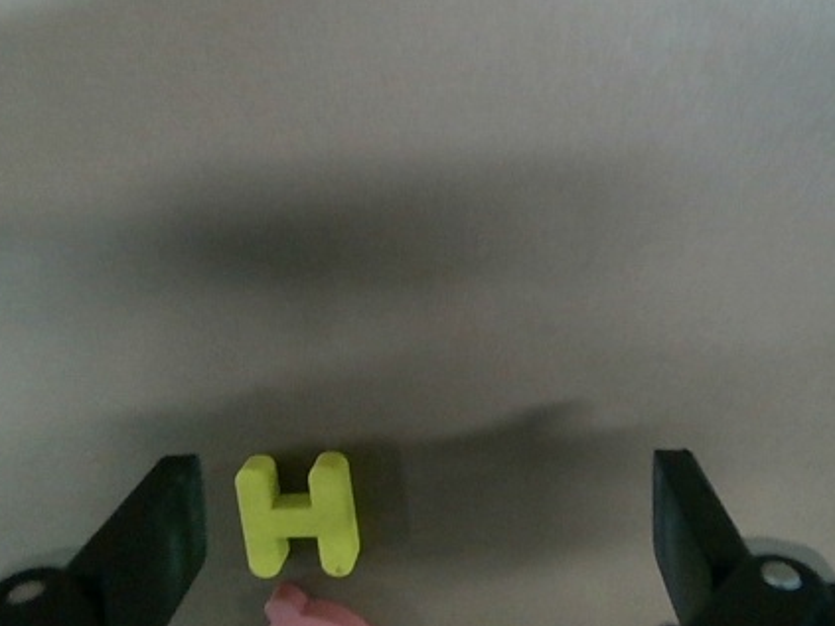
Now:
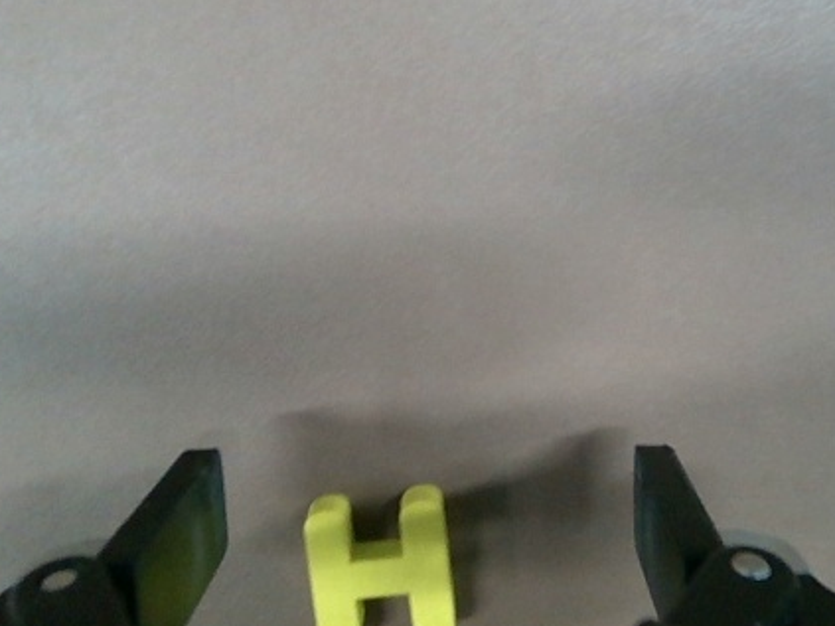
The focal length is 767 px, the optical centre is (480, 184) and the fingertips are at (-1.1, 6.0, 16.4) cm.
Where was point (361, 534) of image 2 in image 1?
[285, 487]
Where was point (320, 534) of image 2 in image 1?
[248, 486]
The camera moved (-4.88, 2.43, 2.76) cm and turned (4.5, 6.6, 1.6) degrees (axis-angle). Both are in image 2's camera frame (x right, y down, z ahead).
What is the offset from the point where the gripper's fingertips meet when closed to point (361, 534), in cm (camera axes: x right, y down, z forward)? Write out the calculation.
In image 1: (285, 487)
Lens distortion: small
Corrected for the turn = (285, 487) rotated by (-4.5, -6.6, -1.6) degrees = (189, 579)
Parallax in x = 189 − 361 = -172 px
Pixels from centre = 189 − 480 = -291 px
Depth = (focal length × move right − pixels from centre × move ahead) / parallax = (767 × (-4.88) − (-291) × 2.76) / (-172) = (-3742.96 − (-803.16)) / (-172) = -2939.8 / (-172) = 17.1 cm
Right of the camera = (x − centre x) × depth / focal length = (361 − 480) × 17.1 / 767 = -2.7 cm
Down from the camera = (y − centre y) × depth / focal length = (534 − 184) × 17.1 / 767 = 7.8 cm
From the fingertips = (right, down, depth) − fingertips = (-2.7, 7.8, 17.1) − (-1.1, 6.0, 16.4) = (-1.6, 1.8, 0.7) cm
Between the fingers? no
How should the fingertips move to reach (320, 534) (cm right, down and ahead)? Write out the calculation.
In image 1: (248, 486)
Lens distortion: small
Corrected for the turn = (248, 486) rotated by (-4.5, -6.6, -1.6) degrees = (147, 581)
Parallax in x = 147 − 320 = -173 px
Pixels from centre = 147 − 480 = -333 px
Depth = (focal length × move right − pixels from centre × move ahead) / parallax = (767 × (-4.88) − (-333) × 2.76) / (-173) = (-3742.96 − (-919.08)) / (-173) = -2823.88 / (-173) = 16.3 cm
Right of the camera = (x − centre x) × depth / focal length = (320 − 480) × 16.3 / 767 = -3.4 cm
Down from the camera = (y − centre y) × depth / focal length = (534 − 184) × 16.3 / 767 = 7.4 cm
From the fingertips = (right, down, depth) − fingertips = (-3.4, 7.4, 16.3) − (-1.1, 6.0, 16.4) = (-2.3, 1.4, -0.1) cm
Between the fingers? maybe
